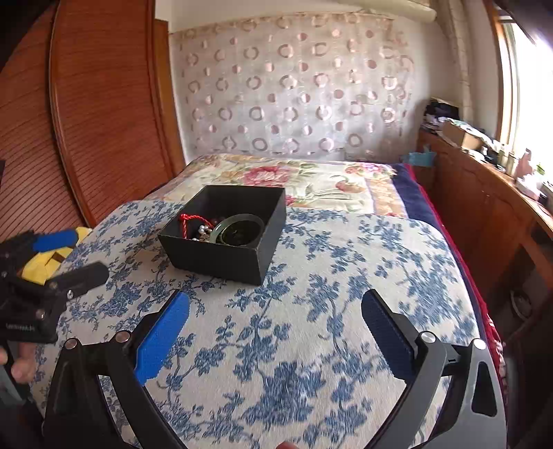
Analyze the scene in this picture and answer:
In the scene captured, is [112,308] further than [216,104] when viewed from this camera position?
No

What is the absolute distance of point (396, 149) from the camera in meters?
1.73

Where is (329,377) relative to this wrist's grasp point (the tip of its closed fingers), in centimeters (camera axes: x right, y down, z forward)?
(4.5, 8.6, 1.7)

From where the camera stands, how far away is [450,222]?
1.19 meters

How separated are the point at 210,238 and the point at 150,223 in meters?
0.18

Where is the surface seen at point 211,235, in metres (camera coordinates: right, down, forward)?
(-0.081, 0.003, 0.261)

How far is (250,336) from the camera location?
0.605 feet

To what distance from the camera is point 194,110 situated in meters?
1.87

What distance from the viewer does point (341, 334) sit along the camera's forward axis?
0.583 ft

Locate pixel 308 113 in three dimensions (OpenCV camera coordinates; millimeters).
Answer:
(306, -1124, 1755)

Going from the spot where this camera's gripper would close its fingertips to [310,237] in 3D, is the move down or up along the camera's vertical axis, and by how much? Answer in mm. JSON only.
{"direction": "up", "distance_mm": 30}

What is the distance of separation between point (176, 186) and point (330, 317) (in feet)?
3.54

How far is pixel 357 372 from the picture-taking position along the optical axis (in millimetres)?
145

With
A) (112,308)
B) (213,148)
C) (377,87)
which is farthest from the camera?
(213,148)

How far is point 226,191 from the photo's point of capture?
31.2 centimetres

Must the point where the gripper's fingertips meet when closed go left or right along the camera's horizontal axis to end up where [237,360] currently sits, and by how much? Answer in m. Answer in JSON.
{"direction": "left", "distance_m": 0.035}

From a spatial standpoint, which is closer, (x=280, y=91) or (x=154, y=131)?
(x=154, y=131)

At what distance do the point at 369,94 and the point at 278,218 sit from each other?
6.384ft

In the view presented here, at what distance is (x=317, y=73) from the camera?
1492 millimetres

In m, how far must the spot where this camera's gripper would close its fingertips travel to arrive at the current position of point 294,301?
0.09

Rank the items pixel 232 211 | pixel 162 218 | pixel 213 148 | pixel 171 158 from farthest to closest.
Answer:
pixel 213 148
pixel 171 158
pixel 162 218
pixel 232 211

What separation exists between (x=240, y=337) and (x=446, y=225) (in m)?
1.70

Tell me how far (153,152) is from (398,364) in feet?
4.67

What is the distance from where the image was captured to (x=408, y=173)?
1.10m

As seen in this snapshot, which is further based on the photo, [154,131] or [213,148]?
[213,148]

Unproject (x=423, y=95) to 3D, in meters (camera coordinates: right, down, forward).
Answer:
(1.419, -1.319, 1.333)

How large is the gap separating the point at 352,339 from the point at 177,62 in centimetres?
259.2
